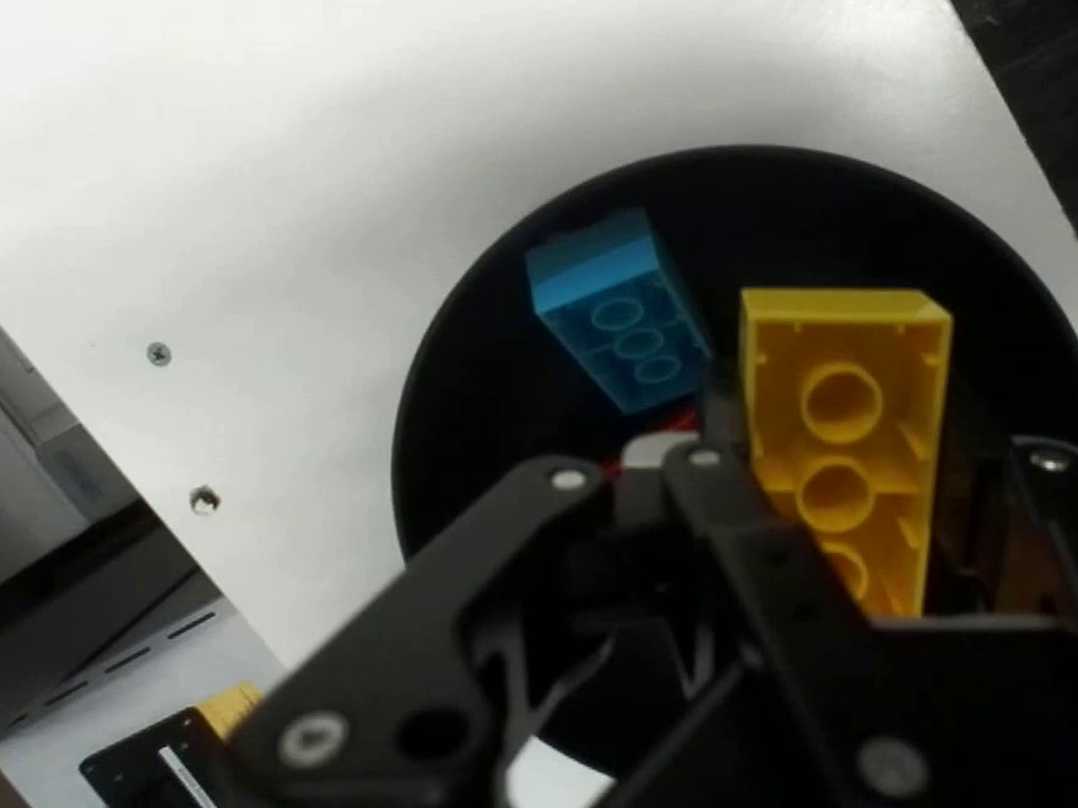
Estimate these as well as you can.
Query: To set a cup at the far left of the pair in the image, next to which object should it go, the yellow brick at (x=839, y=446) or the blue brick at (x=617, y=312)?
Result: the blue brick
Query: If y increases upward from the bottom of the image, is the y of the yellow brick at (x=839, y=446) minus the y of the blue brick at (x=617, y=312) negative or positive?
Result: negative
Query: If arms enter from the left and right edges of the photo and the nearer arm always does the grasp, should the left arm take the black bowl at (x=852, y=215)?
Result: no
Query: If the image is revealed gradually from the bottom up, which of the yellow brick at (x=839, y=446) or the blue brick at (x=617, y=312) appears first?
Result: the yellow brick
